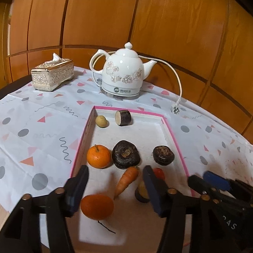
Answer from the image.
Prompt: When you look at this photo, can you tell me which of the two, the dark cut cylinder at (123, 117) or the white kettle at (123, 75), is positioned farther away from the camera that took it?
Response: the white kettle

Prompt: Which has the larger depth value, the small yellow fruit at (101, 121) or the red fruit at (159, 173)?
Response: the small yellow fruit

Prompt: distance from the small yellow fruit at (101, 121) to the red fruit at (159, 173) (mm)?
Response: 160 mm

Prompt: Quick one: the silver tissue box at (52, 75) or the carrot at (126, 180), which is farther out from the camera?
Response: the silver tissue box

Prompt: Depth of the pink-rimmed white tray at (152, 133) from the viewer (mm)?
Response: 287 mm

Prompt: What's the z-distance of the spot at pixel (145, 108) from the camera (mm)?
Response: 362 mm

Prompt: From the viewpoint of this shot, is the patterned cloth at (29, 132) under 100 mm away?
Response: no

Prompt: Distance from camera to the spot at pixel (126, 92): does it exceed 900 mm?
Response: no

